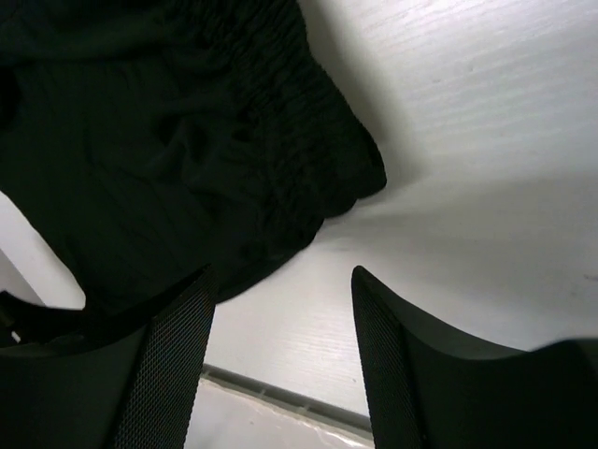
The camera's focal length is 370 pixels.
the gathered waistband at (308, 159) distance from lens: 14.4 centimetres
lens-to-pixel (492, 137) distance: 13.1 centimetres
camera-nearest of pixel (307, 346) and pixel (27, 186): Pixel (307, 346)
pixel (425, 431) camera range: 6.9 centimetres
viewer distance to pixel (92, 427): 6.4 centimetres
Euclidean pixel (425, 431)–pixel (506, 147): 10.5 centimetres
